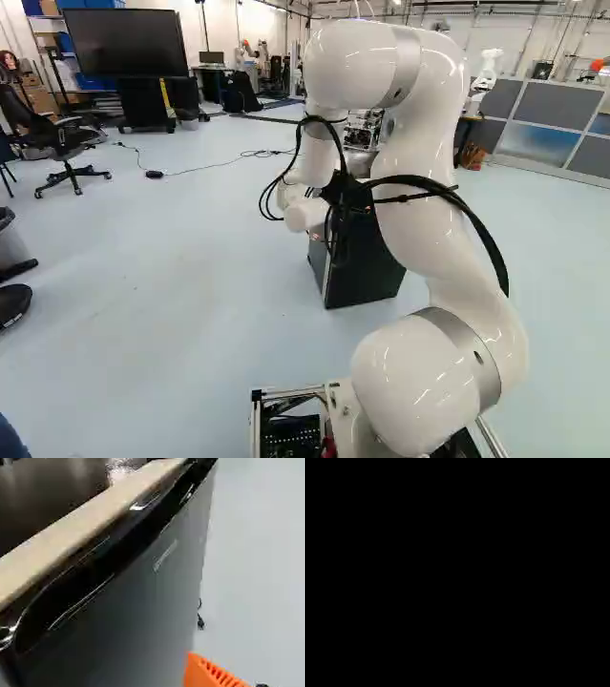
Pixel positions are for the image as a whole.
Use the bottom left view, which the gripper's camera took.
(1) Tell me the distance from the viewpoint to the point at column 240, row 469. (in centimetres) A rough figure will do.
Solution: 341 centimetres.
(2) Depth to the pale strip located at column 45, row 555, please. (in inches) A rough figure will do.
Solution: 9 inches.
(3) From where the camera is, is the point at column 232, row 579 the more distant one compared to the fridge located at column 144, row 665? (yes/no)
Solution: Yes.
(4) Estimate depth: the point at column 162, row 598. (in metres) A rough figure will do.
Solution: 0.38 metres.
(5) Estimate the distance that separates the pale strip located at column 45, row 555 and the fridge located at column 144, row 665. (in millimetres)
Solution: 227 millimetres.
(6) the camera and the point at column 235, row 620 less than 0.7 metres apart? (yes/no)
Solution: No.
